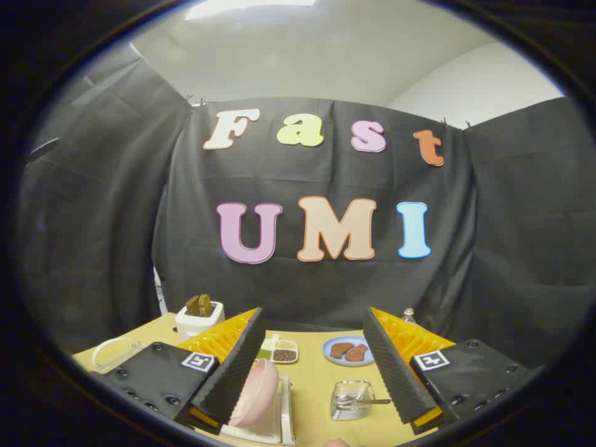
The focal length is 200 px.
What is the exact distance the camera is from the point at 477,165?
84.1cm

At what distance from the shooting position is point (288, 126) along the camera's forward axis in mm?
1034

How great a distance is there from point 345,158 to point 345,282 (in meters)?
0.708

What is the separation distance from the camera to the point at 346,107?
1.048 metres

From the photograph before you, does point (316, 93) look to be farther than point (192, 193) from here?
Yes

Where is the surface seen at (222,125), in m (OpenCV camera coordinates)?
(-0.477, -0.687, 1.053)

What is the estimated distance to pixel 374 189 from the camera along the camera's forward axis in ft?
3.117

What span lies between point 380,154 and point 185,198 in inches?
42.28

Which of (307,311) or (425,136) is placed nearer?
(307,311)

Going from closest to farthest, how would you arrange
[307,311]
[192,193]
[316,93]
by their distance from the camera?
[307,311], [192,193], [316,93]

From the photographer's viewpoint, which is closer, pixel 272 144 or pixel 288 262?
pixel 288 262

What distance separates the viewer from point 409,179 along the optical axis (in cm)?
95.2

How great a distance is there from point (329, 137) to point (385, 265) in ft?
2.673

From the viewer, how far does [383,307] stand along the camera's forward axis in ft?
2.739

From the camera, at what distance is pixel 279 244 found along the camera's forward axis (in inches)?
36.33

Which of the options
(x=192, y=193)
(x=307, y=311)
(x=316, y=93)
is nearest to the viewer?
(x=307, y=311)

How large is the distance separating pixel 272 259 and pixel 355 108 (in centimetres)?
112.7

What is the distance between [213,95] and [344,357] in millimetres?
2900

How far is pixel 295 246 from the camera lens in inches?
36.15

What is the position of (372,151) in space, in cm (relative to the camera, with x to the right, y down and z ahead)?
(38.9, -45.0, 98.2)

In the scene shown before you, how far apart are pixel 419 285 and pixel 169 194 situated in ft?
4.687

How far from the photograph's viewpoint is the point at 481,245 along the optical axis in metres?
0.761

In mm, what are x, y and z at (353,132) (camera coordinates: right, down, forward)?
(298, -593, 1010)
